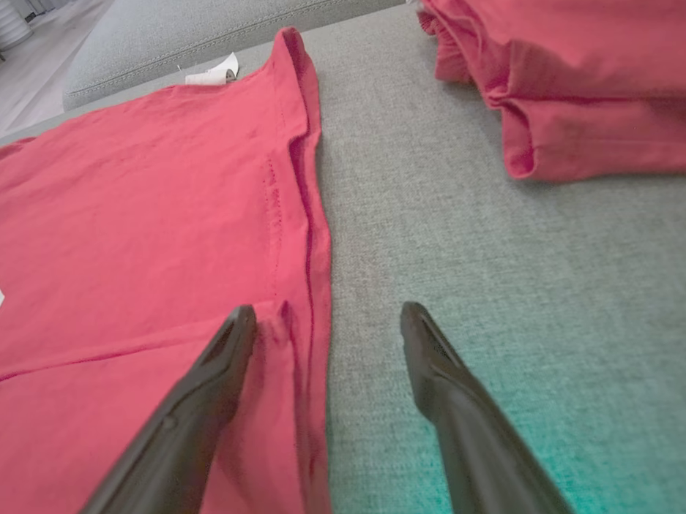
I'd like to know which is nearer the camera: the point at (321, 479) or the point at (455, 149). The point at (321, 479).
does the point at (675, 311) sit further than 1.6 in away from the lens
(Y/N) Y.
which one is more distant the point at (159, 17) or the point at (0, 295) The point at (159, 17).
